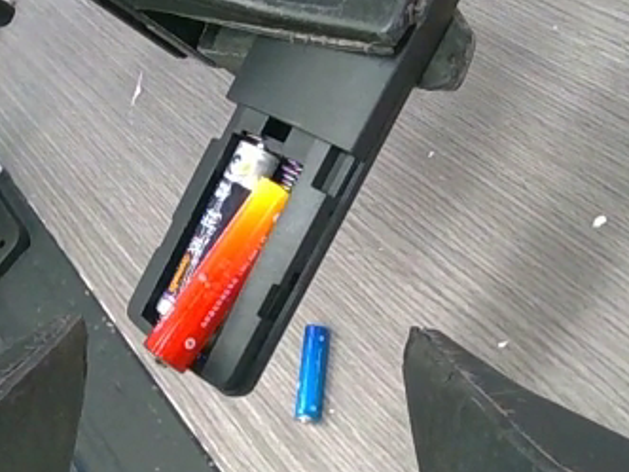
Seen from the camera, of point (290,205) and point (2,457) the further one is point (290,205).
Of point (84,72) and point (254,90), the more remote from the camera is point (84,72).
Point (53,29) is at a depth of 505 millimeters.
Judging by eye, point (410,57) is 144 millimeters from the camera.
